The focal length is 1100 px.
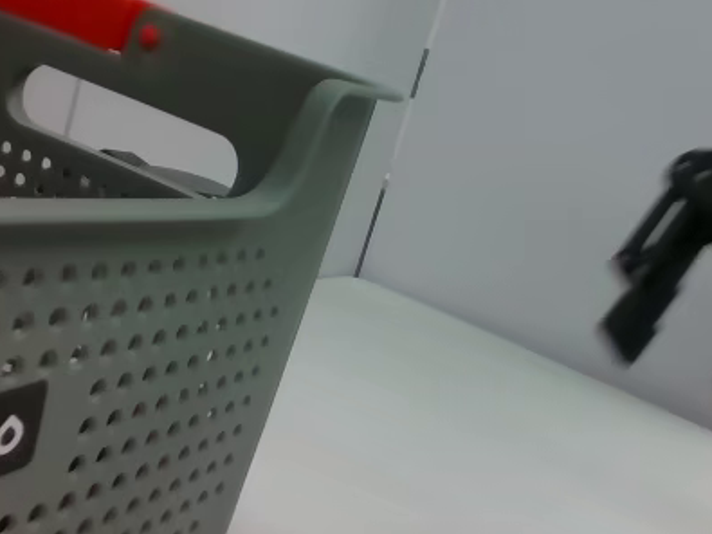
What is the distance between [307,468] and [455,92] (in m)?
0.466

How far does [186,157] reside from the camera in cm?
71.0

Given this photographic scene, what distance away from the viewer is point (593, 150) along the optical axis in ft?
2.894

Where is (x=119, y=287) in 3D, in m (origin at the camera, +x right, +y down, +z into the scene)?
(-0.056, 0.005, 0.263)

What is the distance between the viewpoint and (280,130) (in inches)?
15.65

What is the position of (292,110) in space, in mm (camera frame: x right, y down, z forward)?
(-23, -56, 395)

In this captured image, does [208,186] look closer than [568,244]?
Yes

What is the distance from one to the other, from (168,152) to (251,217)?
42.2 centimetres

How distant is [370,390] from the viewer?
686 millimetres

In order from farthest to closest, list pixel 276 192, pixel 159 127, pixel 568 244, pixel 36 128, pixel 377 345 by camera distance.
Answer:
pixel 568 244 > pixel 377 345 > pixel 159 127 > pixel 36 128 > pixel 276 192

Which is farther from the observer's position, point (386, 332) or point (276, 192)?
point (386, 332)

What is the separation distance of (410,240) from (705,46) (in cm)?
29.0

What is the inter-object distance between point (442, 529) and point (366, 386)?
0.576ft

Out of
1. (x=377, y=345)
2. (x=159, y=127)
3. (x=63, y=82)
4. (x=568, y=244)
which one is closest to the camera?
(x=63, y=82)

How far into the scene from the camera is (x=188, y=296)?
297 mm

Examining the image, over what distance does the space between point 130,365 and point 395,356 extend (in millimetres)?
501

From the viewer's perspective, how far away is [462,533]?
527mm

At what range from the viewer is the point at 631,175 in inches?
34.32

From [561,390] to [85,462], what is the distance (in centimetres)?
58.3

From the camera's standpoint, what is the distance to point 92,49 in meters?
0.440

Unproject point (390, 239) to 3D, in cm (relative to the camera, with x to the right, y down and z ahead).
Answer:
(3.0, -2.4, 95.9)

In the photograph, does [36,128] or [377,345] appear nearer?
[36,128]

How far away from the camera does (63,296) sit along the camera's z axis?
9.70 inches
